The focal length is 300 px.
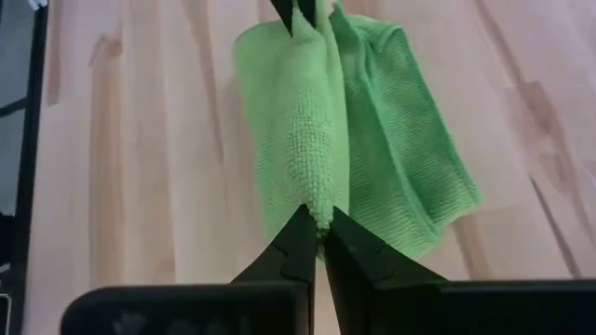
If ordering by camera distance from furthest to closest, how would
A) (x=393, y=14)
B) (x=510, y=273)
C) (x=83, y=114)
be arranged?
(x=83, y=114) → (x=393, y=14) → (x=510, y=273)

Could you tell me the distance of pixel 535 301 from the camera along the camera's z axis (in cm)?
3.4

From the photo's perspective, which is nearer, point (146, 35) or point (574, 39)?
point (574, 39)

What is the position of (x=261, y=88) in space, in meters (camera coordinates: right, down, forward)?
(-0.020, -0.045, 0.169)

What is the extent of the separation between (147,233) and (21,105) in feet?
0.677

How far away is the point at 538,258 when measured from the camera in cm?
14.8

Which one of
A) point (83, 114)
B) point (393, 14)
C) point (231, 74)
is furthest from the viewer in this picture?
point (83, 114)

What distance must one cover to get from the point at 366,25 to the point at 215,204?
0.490 feet

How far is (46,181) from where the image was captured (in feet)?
0.855

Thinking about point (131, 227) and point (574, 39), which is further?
point (131, 227)

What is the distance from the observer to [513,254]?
15.2 centimetres

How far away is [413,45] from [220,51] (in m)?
0.143

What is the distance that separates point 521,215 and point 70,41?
1.309 ft

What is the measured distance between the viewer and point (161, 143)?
0.233 meters

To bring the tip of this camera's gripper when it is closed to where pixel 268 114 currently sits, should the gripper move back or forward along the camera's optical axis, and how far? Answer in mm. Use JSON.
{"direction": "forward", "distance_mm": 53}

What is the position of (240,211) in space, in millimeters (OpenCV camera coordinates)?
(-38, 29, 201)

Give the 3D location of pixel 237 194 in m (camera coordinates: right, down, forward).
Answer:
(-0.041, 0.017, 0.205)

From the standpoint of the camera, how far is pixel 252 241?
0.194 metres

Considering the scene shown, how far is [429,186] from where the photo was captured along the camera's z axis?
15.4 centimetres

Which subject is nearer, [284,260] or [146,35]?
[284,260]

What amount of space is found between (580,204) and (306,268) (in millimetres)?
163

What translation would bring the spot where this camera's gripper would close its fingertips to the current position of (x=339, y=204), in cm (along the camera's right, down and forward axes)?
(0.5, -0.6, 0.1)

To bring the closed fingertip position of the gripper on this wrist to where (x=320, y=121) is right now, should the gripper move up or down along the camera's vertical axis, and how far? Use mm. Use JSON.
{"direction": "up", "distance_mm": 37}

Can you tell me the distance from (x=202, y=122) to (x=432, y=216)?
0.169 meters

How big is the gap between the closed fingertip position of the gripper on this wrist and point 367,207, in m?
0.044

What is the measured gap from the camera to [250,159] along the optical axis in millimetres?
208

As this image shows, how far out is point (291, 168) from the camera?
11.0cm
